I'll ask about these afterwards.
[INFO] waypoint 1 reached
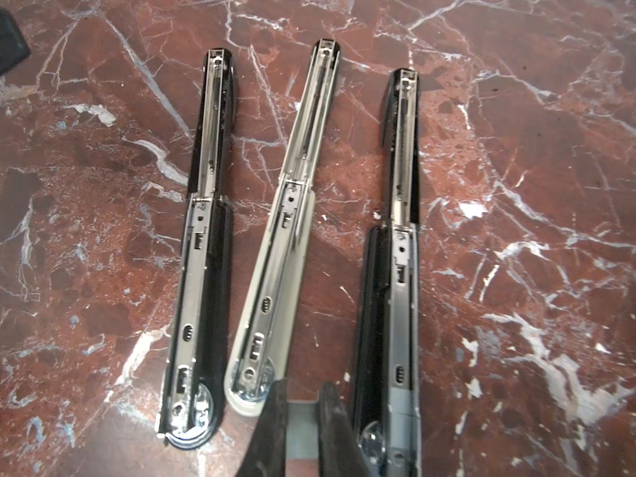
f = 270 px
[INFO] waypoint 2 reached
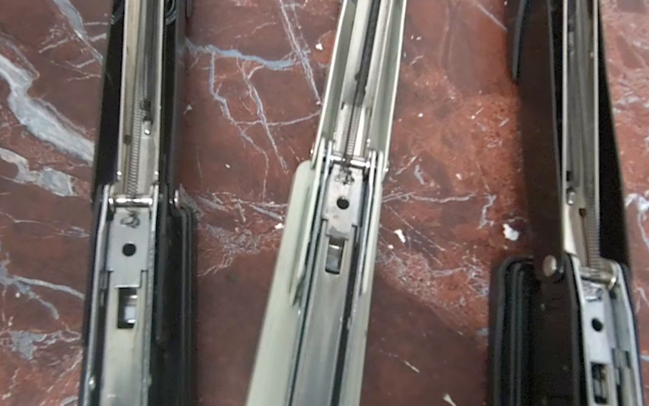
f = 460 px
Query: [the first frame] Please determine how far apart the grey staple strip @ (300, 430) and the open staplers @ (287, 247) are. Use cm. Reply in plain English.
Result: Straight-line distance, the grey staple strip @ (300, 430) to the open staplers @ (287, 247): 11.1 cm.
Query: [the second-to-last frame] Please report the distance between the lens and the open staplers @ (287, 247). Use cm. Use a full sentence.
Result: The photo places the open staplers @ (287, 247) at a depth of 18.0 cm.
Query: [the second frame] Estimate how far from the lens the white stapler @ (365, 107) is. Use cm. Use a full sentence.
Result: The estimated depth of the white stapler @ (365, 107) from the camera is 15.7 cm.
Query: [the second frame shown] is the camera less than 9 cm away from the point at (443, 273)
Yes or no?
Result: no
